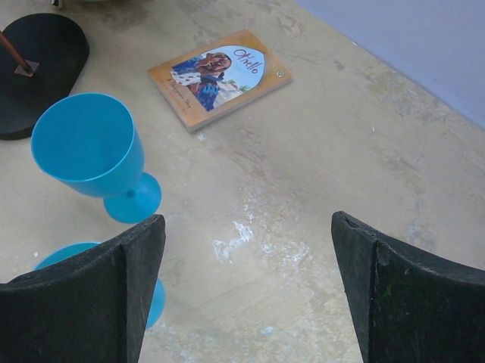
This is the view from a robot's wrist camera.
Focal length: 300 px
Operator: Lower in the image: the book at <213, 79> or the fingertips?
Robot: the fingertips
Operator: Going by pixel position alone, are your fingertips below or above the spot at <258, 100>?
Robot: below
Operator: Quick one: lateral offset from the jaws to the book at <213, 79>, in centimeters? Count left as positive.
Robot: +5.3
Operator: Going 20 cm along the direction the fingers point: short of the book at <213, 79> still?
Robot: yes
